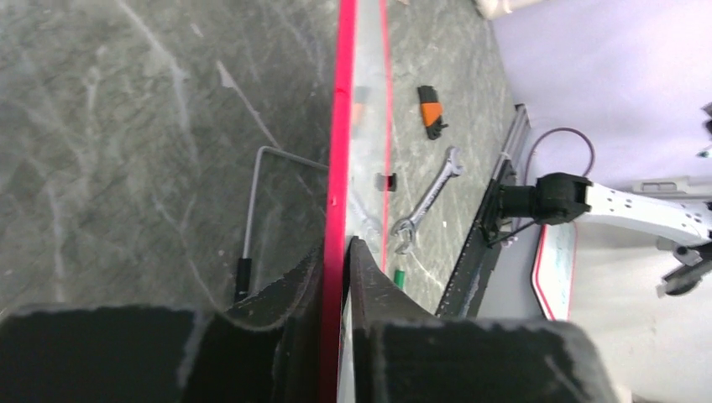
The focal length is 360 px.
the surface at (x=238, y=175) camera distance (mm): 292
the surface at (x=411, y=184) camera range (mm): 488
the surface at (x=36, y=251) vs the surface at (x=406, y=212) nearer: surface at (x=36, y=251)
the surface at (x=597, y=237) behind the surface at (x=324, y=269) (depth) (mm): 1098
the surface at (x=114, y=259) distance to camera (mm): 225
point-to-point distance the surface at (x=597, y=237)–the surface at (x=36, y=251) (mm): 1421
